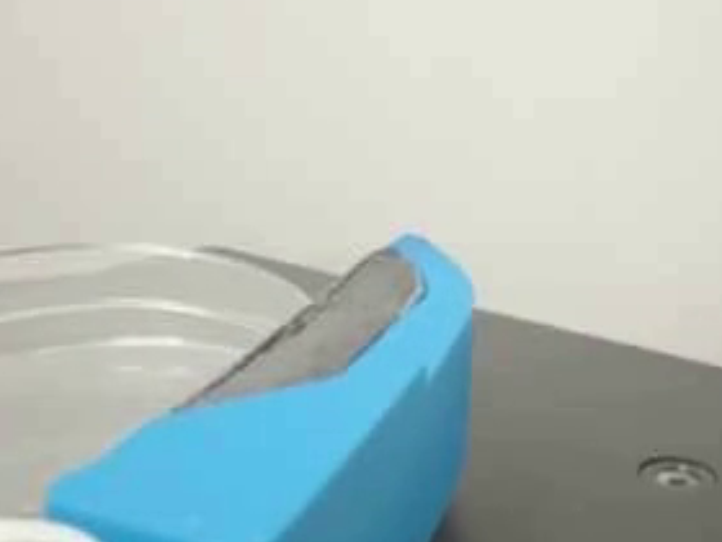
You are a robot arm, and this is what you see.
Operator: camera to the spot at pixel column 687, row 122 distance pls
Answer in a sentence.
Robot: From the viewpoint of this photo, the spot at pixel column 687, row 122 is 30.8 centimeters away.
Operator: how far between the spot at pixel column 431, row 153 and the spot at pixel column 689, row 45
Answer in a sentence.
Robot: In the real scene, the spot at pixel column 431, row 153 and the spot at pixel column 689, row 45 are separated by 9.0 centimeters, point to point.
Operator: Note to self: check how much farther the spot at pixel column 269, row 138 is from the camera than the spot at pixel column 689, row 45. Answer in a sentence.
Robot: The depth of the spot at pixel column 269, row 138 exceeds that of the spot at pixel column 689, row 45 by 8.6 centimeters.
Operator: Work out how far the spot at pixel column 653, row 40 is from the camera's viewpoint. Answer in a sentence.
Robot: Measured from the camera, the spot at pixel column 653, row 40 is 30.5 centimeters away.
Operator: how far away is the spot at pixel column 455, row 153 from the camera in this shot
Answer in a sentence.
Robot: The z-distance from the camera to the spot at pixel column 455, row 153 is 35.0 centimeters.
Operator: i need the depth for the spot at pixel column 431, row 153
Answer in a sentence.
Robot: The spot at pixel column 431, row 153 appears at a camera distance of 35.4 centimeters.
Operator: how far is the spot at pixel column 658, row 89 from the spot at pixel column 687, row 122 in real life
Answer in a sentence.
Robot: Taking depth into account, the spot at pixel column 687, row 122 and the spot at pixel column 658, row 89 are 1.2 centimeters apart.
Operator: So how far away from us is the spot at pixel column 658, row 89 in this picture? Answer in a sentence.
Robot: Relative to the camera, the spot at pixel column 658, row 89 sits at a depth of 30.9 centimeters.
